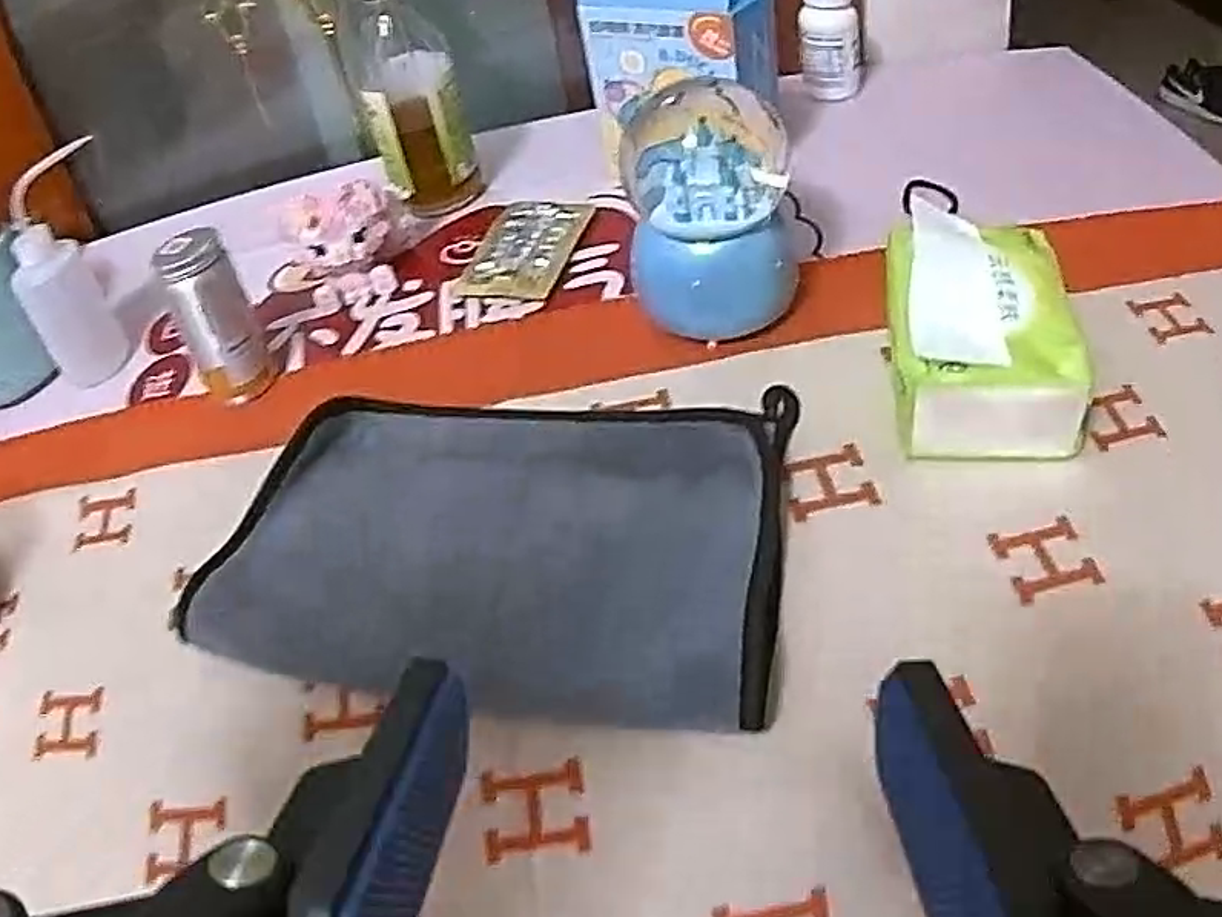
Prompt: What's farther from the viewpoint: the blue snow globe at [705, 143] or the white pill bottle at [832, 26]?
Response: I'd go with the white pill bottle.

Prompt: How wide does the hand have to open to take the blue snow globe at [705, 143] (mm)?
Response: The blue snow globe at [705, 143]: about 88 millimeters.

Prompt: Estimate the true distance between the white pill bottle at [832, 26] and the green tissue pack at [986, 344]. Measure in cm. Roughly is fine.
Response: My estimate is 41 centimeters.

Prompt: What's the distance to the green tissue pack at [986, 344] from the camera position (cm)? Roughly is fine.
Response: 46 centimeters, roughly.

